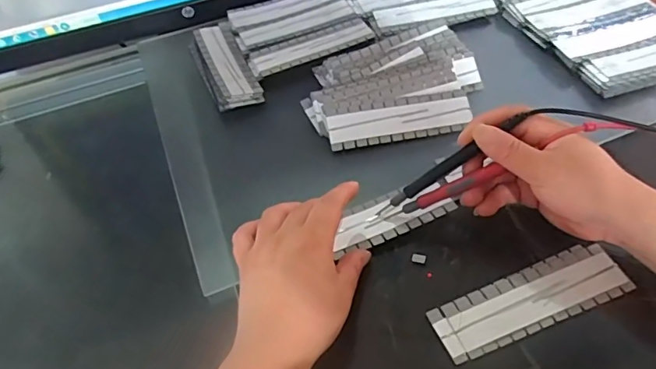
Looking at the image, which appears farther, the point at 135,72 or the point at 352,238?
the point at 135,72

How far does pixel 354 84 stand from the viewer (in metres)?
0.458

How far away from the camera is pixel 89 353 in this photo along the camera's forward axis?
34.8 centimetres

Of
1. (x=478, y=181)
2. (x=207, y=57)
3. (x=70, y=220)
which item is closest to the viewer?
(x=478, y=181)

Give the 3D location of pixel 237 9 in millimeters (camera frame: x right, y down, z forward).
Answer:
(-105, -201, 576)

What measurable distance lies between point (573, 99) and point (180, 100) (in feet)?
1.237

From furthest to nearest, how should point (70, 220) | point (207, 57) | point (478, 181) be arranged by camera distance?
point (207, 57)
point (70, 220)
point (478, 181)

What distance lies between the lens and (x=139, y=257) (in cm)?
39.7

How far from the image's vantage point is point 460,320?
1.100ft

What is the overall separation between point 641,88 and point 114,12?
0.542m

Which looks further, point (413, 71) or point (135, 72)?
point (135, 72)

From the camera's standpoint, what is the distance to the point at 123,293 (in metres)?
0.379

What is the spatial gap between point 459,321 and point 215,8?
1.450 ft

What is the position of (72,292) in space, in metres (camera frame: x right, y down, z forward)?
(-0.196, 0.083, 0.384)

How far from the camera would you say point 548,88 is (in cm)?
48.2

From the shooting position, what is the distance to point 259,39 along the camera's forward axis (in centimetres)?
54.0

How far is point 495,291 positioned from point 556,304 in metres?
0.040

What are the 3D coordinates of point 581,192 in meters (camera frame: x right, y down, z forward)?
(0.162, 0.005, 0.319)

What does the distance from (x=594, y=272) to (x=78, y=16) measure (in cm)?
55.9

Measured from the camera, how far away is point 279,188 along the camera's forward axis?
42.0 centimetres

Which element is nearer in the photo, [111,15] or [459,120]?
[459,120]

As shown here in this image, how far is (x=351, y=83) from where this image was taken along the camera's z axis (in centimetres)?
46.0

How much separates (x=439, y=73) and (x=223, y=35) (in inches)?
9.66
